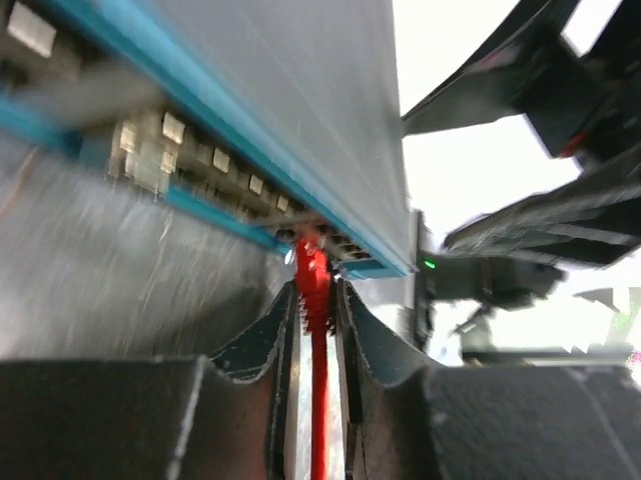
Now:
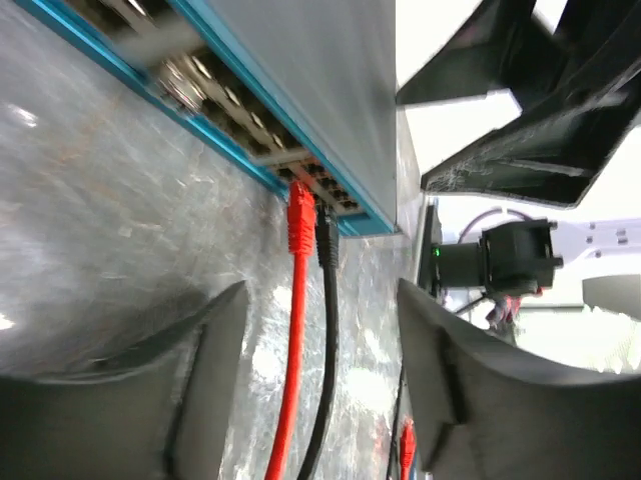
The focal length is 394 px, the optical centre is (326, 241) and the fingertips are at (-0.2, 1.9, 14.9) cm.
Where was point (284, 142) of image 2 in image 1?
[291, 207]
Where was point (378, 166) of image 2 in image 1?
[396, 210]
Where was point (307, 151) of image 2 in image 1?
[319, 215]
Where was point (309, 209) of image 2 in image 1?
[322, 272]
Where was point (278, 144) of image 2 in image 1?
[281, 209]
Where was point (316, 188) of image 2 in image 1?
[324, 244]
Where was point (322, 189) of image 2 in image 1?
[332, 245]
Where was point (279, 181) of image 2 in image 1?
[277, 240]
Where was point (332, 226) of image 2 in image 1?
[341, 282]
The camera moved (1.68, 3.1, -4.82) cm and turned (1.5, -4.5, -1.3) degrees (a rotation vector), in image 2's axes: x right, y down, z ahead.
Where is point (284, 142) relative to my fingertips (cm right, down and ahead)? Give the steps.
Match in image 1: (291, 207)
Lens distortion: small
Corrected for the turn = (291, 207) rotated by (-1.5, 4.5, 1.3) degrees = (323, 217)
Disparity in y = 217 - 142 = 75 px
Pixels from centre = 217 - 241 = -24 px
Depth = (focal length × move down - pixels from centre × move ahead) / disparity = (394 × 3.1 - (-24) × (-4.82)) / 75 = (1221.4 - 115.68) / 75 = 1105.72 / 75 = 14.7 cm
Right of the camera = (x - centre x) × depth / focal length = (284 - 326) × 14.7 / 394 = -1.6 cm
Down from the camera = (y - centre y) × depth / focal length = (142 - 241) × 14.7 / 394 = -3.7 cm
Offset = (right, down, depth) - fingertips = (-1.6, -3.7, 14.7) - (-0.2, 1.9, 14.9) = (-1.4, -5.6, -0.2) cm
Between the fingers? no
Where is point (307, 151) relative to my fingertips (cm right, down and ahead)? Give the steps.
Match in image 1: (319, 215)
Lens distortion: small
Corrected for the turn = (319, 215) rotated by (-1.5, 4.5, 1.3) degrees = (350, 226)
Disparity in y = 226 - 151 = 75 px
Pixels from centre = 226 - 241 = -15 px
Depth = (focal length × move down - pixels from centre × move ahead) / disparity = (394 × 3.1 - (-15) × (-4.82)) / 75 = (1221.4 - 72.3) / 75 = 1149.1 / 75 = 15.3 cm
Right of the camera = (x - centre x) × depth / focal length = (307 - 326) × 15.3 / 394 = -0.7 cm
Down from the camera = (y - centre y) × depth / focal length = (151 - 241) × 15.3 / 394 = -3.5 cm
Offset = (right, down, depth) - fingertips = (-0.7, -3.5, 15.3) - (-0.2, 1.9, 14.9) = (-0.5, -5.4, 0.4) cm
Between the fingers? no
